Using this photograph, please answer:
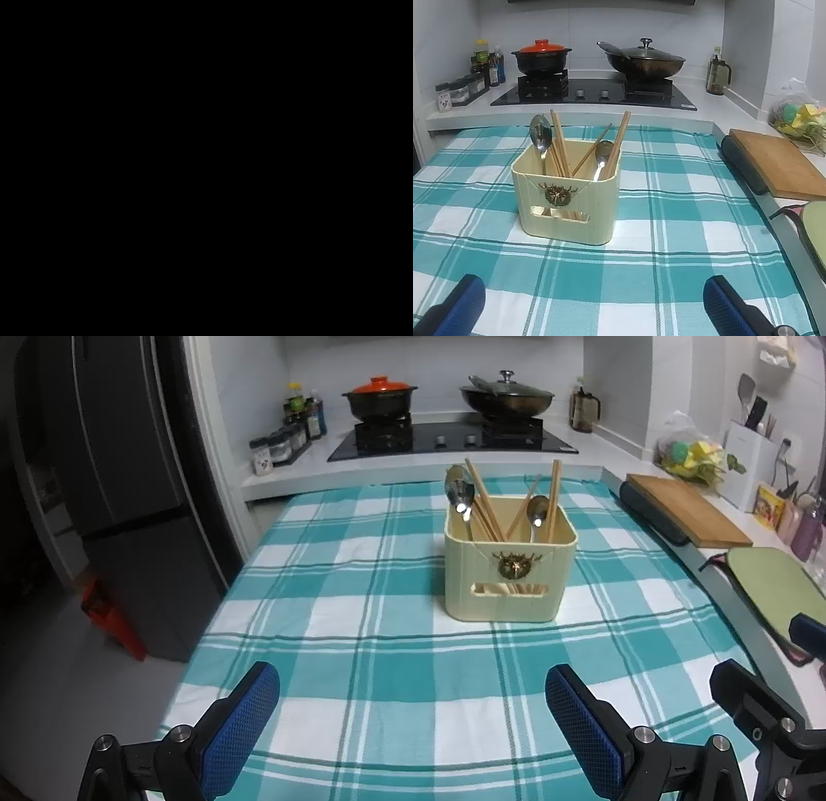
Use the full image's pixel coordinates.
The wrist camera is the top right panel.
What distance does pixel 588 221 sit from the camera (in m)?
0.395

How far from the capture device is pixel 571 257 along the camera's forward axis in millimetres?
393

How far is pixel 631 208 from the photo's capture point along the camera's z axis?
50.8 cm

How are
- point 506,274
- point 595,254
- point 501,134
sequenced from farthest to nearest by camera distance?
point 501,134, point 595,254, point 506,274

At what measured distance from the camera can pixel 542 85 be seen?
1.011m

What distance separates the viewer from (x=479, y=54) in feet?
3.523

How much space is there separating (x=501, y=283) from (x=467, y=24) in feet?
4.020

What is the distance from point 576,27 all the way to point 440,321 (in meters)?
1.366

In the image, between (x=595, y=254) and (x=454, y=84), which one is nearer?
(x=595, y=254)

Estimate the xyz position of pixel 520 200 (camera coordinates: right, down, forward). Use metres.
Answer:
(-0.154, 0.049, 0.395)

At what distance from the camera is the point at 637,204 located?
521mm

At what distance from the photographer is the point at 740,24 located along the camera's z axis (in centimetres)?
99.2

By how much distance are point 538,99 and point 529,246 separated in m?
0.675

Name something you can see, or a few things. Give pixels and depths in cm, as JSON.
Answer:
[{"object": "wok", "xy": [642, 62], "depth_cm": 92.0}, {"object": "wooden cutting board", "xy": [784, 163], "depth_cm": 56.4}, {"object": "red-lidded pot", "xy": [541, 56], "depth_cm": 94.8}]

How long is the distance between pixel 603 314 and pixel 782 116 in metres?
0.867

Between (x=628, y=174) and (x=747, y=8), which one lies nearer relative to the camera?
(x=628, y=174)

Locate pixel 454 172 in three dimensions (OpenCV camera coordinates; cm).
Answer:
(-41.6, 0.3, 58.5)

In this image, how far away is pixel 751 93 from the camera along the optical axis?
0.973 m
